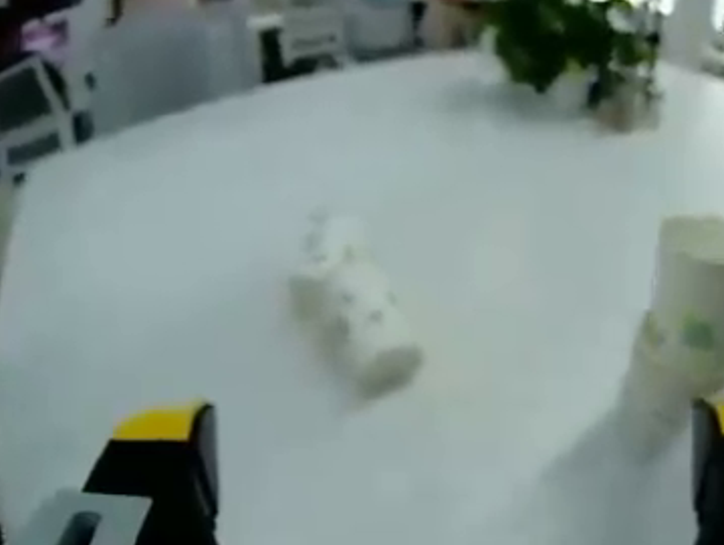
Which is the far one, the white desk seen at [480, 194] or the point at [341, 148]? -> point at [341, 148]
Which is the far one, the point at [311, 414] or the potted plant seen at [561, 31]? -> potted plant seen at [561, 31]
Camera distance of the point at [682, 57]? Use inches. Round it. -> 140
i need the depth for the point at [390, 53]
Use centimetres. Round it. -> 262
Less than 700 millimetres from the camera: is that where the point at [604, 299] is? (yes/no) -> yes
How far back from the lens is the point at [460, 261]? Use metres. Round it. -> 0.44
